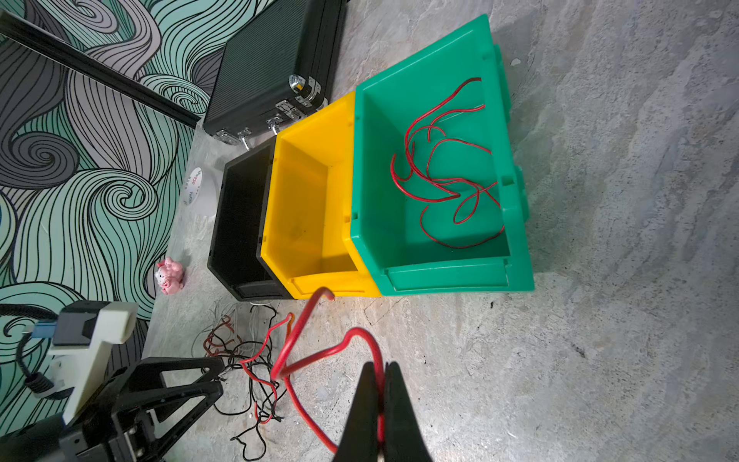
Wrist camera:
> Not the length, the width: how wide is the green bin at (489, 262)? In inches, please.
Side to side, the width of the green bin at (489, 262) is about 4.7 inches.
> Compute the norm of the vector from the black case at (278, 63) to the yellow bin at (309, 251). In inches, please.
The distance of the black case at (278, 63) from the yellow bin at (309, 251) is about 10.8 inches.
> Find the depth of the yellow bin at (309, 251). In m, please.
The distance between the lens and the yellow bin at (309, 251) is 0.312 metres.
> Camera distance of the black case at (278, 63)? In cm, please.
The distance from the camera to the black case at (278, 63) is 38.7 centimetres.
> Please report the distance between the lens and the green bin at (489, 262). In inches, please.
The range from the camera to the green bin at (489, 262) is 7.0 inches.
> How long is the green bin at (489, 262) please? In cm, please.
In the real world, the longest dimension of the green bin at (489, 262) is about 18.1 centimetres.
